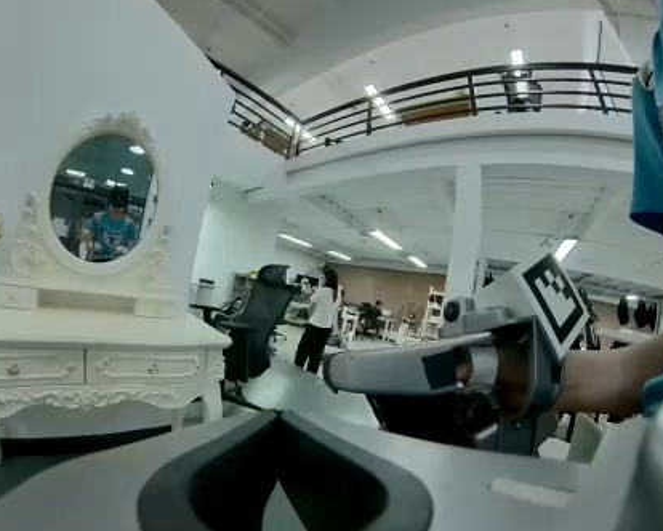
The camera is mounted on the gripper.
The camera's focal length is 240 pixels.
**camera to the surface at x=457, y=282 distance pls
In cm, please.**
approx. 203.0cm

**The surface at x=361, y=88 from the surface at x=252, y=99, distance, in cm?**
approx. 215.5cm

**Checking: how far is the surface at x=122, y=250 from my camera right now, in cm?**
approx. 78.2cm

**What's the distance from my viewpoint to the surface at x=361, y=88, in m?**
approx. 4.008m

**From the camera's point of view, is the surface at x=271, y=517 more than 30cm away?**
yes

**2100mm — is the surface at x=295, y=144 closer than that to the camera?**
no

